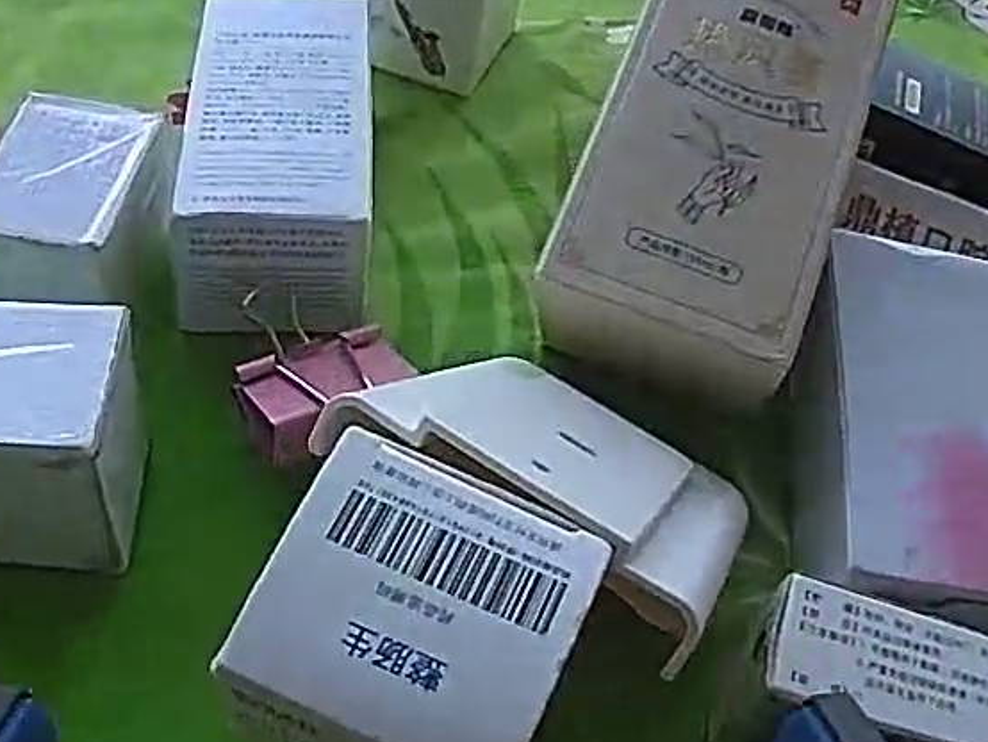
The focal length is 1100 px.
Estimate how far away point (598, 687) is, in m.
0.204
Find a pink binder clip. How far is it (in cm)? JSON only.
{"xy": [307, 371], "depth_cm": 21.5}
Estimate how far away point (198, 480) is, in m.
0.224
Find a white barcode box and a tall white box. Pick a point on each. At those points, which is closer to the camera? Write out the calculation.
White barcode box: pixel (407, 630), depth ≈ 13.4 cm
Tall white box: pixel (277, 122), depth ≈ 23.6 cm
Comparison: 13.4 < 23.6
Closer: white barcode box
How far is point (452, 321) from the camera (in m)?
0.254
